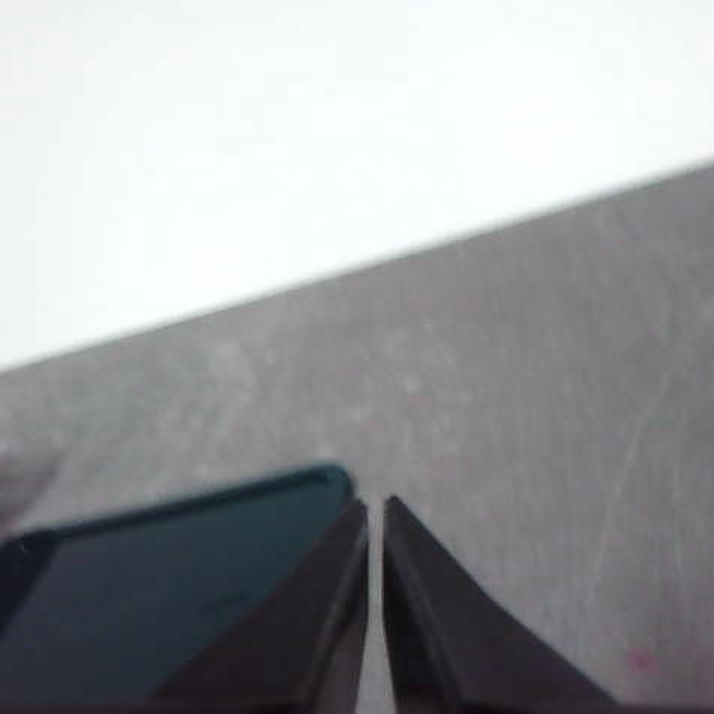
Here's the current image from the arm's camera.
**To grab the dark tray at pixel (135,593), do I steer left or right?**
Left.

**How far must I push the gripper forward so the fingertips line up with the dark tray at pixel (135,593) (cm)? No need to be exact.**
Around 21 cm.

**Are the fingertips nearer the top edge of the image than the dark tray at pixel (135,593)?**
Yes.

